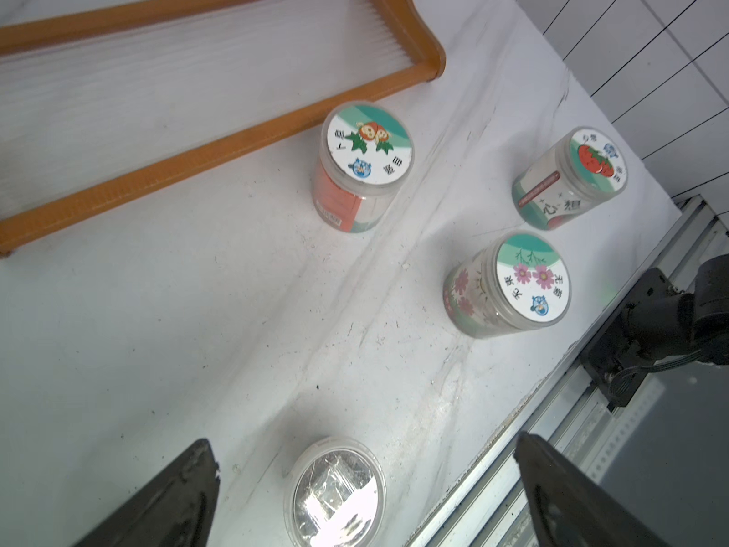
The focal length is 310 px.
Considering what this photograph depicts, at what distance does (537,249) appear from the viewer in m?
0.272

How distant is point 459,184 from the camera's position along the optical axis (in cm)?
38.6

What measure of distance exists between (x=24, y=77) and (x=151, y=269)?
0.203 meters

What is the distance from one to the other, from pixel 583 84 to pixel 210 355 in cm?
71.5

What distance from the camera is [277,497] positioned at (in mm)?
245

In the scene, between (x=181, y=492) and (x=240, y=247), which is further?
(x=240, y=247)

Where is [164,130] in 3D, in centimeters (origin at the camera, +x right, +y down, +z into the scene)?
(-19.5, -13.0, 29.6)

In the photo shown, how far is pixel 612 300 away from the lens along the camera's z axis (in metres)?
0.407

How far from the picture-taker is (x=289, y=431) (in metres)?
0.260

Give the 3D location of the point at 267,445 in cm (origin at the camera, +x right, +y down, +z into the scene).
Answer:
(-8.0, 13.4, 25.3)

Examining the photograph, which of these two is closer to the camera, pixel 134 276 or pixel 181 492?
pixel 181 492

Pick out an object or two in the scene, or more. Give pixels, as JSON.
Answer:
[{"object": "clear-lidded seed container", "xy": [335, 493]}]

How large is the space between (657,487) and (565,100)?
507 mm

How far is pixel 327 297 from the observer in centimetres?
30.0

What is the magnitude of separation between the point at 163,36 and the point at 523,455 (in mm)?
448

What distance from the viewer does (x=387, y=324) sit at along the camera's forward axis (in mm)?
311

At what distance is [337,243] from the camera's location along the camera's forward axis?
318mm

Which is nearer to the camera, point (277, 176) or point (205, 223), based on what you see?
point (205, 223)
